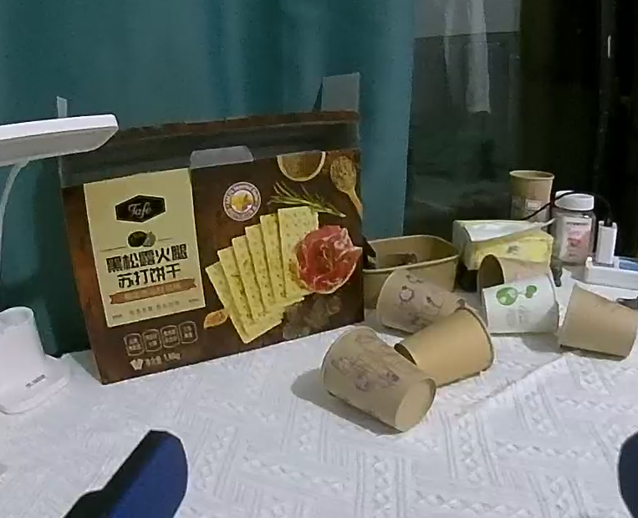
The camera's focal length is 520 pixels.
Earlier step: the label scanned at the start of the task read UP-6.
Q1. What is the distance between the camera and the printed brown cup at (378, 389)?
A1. 41.6 cm from the camera.

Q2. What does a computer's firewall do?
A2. filters network traffic

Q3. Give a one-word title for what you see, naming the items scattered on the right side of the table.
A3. Cups

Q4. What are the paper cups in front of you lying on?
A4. a white tablecloth

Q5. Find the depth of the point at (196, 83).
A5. Around 59.6 cm.

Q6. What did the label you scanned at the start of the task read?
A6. UP-6

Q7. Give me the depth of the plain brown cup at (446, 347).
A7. 46.5 cm from the camera.

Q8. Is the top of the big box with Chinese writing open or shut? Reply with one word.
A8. open

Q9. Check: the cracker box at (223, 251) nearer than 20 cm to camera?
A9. no

